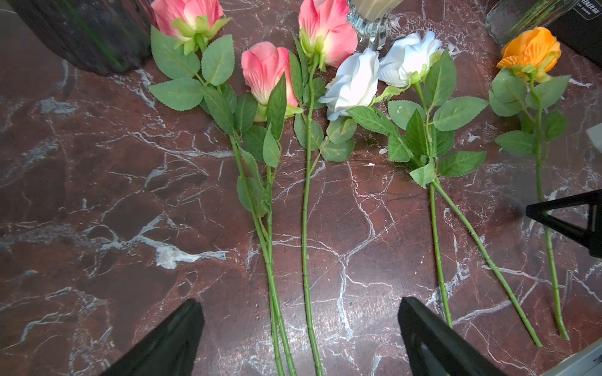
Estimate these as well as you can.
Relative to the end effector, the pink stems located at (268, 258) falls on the left.
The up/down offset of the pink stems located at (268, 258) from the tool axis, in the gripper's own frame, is 71 millimetres down.
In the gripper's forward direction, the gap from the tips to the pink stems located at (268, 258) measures 101 millimetres.
